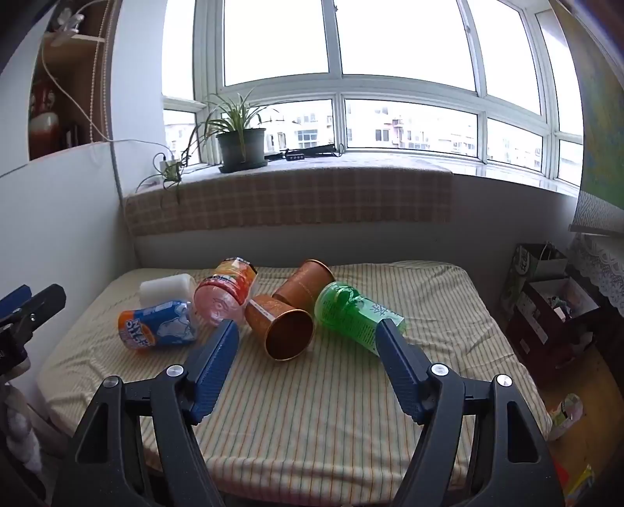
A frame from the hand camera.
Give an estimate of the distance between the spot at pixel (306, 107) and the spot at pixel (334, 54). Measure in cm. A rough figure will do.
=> Roughly 35 centimetres.
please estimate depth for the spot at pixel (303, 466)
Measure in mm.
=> Roughly 160 millimetres.
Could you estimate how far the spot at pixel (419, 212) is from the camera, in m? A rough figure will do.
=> Roughly 0.53 metres.
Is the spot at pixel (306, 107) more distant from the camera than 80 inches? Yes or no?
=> No.
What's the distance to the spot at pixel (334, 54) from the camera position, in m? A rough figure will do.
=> Roughly 0.90 metres.
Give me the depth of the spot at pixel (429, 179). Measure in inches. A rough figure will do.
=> Roughly 19 inches.
